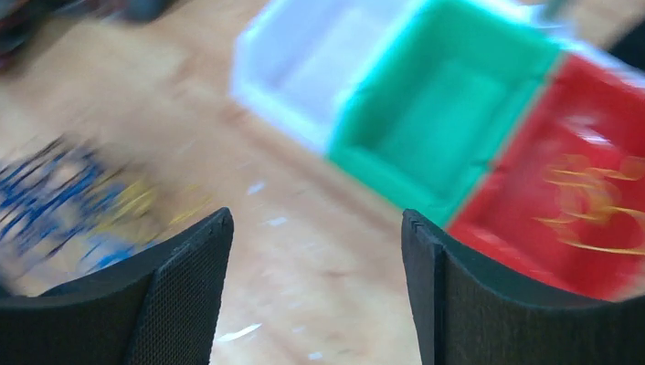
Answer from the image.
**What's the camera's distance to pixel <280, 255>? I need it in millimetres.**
377 mm

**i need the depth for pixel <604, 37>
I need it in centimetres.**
38.3 cm

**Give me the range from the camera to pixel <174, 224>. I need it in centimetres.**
40.1 cm

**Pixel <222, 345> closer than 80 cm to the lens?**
Yes

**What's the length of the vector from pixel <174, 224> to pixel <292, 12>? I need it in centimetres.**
24.1 cm

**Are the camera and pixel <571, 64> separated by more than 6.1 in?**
Yes

